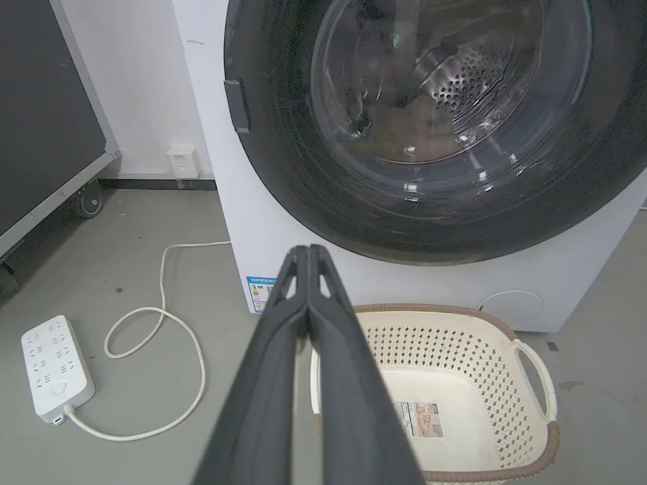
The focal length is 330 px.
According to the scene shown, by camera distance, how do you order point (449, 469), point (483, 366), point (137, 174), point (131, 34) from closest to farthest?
1. point (449, 469)
2. point (483, 366)
3. point (131, 34)
4. point (137, 174)

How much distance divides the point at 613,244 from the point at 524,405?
0.911 feet

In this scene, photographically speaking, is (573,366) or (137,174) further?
(137,174)

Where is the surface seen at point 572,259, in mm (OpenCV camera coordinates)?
(394, 27, 522)

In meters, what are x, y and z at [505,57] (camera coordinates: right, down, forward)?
(0.217, -0.220, 0.385)

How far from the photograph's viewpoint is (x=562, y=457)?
19.98 inches

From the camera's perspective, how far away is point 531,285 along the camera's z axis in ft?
1.854

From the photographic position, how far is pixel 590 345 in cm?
65.1

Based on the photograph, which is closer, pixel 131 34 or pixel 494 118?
pixel 494 118

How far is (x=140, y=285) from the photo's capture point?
83.4 centimetres

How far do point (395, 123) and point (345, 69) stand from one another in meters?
0.101

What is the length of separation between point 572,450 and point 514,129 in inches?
19.84

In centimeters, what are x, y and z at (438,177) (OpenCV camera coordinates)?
(16.9, -9.5, 48.6)

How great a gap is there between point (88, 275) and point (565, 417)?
112.0 cm

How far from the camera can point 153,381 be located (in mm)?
628

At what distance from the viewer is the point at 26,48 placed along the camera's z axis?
75.1 cm

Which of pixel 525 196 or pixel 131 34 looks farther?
pixel 131 34

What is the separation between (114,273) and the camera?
0.874 meters

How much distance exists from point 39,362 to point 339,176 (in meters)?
0.709

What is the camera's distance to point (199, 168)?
3.744ft

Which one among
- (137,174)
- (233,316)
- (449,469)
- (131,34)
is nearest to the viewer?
(449,469)

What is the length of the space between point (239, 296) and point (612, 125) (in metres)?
0.720

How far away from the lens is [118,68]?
95.2cm
